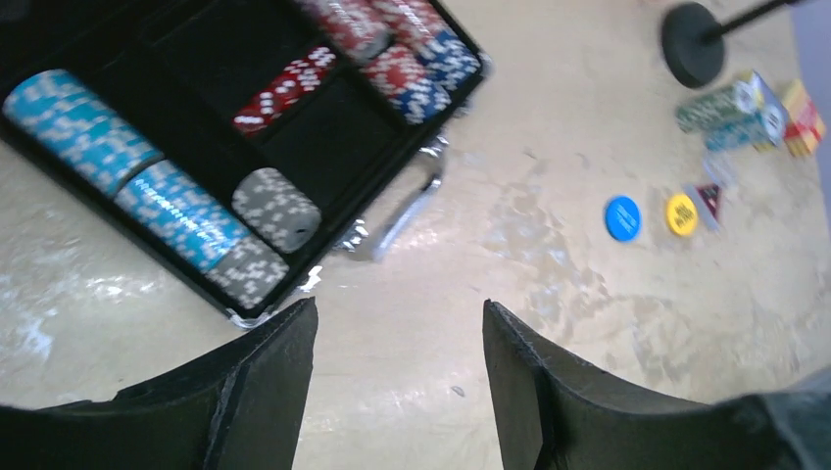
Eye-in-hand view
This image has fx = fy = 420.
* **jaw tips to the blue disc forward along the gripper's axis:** 25.0 centimeters
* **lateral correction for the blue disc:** right
